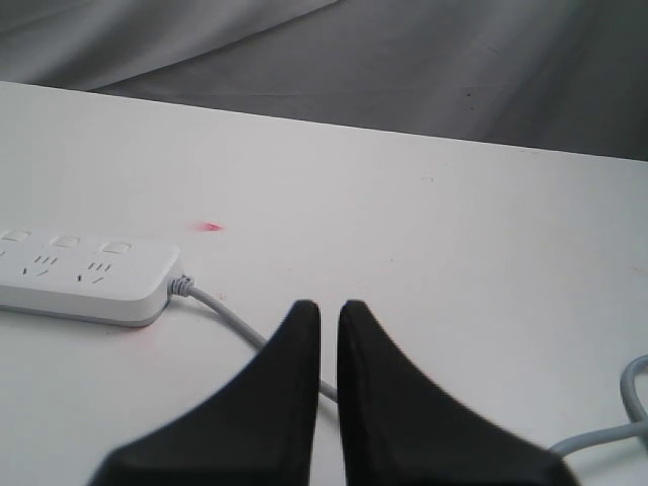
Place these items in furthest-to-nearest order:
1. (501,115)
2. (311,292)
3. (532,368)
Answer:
(501,115), (311,292), (532,368)

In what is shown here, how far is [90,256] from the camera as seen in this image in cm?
38.2

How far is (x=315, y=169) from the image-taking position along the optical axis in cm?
58.3

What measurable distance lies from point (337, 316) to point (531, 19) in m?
0.95

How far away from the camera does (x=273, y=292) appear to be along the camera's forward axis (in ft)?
1.32

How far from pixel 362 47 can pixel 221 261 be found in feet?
2.82

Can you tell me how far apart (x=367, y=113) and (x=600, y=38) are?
519 mm

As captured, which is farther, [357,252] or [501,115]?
[501,115]

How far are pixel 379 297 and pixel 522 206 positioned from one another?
0.23 meters

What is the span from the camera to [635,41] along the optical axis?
3.421 feet

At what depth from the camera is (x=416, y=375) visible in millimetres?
83

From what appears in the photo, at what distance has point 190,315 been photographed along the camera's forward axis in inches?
14.76

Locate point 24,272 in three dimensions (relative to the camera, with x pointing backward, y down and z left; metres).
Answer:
(-0.364, 0.037, 0.216)

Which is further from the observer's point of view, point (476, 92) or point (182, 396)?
point (476, 92)

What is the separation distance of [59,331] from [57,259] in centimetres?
5.5

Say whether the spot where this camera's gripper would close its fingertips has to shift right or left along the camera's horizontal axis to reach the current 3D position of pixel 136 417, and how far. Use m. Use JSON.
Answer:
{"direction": "left", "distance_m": 0.114}

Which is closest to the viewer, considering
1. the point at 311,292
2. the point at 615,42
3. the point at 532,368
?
the point at 532,368

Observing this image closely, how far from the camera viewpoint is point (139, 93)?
1.30 meters

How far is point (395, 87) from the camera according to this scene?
119.0 cm

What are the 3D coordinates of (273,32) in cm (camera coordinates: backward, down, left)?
(-115.7, -43.7, 11.4)

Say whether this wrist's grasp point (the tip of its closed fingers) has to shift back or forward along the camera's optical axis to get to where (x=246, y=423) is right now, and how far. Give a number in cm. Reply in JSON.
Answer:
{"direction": "back", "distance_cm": 5.5}

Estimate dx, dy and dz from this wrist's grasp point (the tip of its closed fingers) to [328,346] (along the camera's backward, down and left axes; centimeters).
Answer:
(-24.0, 5.6, -0.2)

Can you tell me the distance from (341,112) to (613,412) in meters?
1.01

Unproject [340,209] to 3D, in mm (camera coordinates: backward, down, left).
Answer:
(-515, -14, -18)

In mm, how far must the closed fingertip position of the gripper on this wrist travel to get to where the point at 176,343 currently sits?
259

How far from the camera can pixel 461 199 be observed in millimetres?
543
